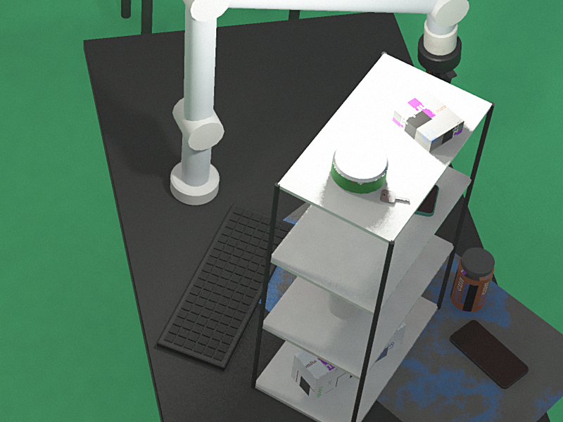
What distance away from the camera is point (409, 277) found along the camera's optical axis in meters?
2.76

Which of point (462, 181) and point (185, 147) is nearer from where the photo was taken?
point (462, 181)

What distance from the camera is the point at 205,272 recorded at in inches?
115.80

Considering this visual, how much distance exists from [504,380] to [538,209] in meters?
1.37

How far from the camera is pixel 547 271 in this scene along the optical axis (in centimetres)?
403.0

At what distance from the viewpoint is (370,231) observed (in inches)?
92.43

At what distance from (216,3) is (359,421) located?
761 millimetres

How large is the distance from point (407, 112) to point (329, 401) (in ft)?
1.95

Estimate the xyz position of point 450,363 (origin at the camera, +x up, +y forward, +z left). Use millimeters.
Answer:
(-275, 2875, -303)

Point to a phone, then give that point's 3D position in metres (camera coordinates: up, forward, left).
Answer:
(489, 354), at (-0.259, 2.886, -0.376)

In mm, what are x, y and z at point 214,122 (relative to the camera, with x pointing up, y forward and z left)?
(161, 2910, 121)

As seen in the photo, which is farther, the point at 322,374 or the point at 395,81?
the point at 322,374

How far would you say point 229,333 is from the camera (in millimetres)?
2858

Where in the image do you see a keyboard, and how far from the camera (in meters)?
(224,289), 2.924 meters

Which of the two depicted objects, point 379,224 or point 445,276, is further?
point 445,276

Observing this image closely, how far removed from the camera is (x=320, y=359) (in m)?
2.77

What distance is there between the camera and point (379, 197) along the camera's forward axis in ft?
7.84

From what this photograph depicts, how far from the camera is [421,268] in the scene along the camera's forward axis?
2.77 metres

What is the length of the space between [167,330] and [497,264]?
4.575ft
